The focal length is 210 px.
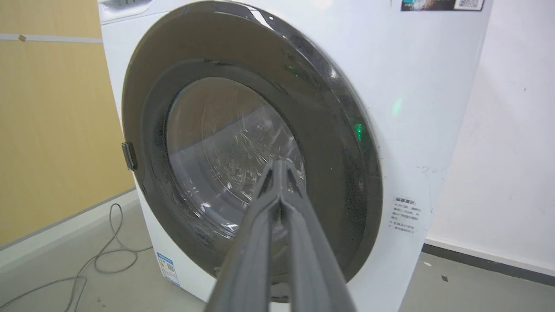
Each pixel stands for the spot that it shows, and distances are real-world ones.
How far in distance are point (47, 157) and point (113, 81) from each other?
0.64m

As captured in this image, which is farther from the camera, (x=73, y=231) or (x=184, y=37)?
(x=73, y=231)

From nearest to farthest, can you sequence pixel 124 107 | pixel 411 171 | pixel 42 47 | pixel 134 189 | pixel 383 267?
pixel 411 171, pixel 383 267, pixel 124 107, pixel 42 47, pixel 134 189

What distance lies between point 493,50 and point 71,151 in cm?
145.4

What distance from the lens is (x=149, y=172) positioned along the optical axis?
44.7 cm

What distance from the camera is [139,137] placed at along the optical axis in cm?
42.0

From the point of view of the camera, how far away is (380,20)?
210 mm

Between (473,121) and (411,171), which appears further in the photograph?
(473,121)

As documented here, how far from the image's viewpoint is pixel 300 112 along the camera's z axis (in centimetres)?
24.2

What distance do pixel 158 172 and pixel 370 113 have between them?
1.387 ft

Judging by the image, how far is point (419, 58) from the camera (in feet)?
0.67

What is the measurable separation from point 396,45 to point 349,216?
192mm

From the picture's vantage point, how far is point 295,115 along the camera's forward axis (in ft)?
0.82

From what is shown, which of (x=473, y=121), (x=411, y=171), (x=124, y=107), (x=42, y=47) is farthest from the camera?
(x=42, y=47)

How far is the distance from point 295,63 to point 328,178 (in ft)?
0.44

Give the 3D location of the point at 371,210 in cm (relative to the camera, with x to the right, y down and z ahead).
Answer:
(10.4, 6.2, 23.4)

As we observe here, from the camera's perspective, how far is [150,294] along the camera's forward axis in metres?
0.65

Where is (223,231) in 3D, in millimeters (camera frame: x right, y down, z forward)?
(-113, 161, 450)

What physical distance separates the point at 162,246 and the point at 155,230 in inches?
2.20

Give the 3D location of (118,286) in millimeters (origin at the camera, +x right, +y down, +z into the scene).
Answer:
(-511, 426, 665)

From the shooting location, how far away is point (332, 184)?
0.840ft

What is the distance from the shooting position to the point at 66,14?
0.73 m

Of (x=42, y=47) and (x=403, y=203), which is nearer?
(x=403, y=203)
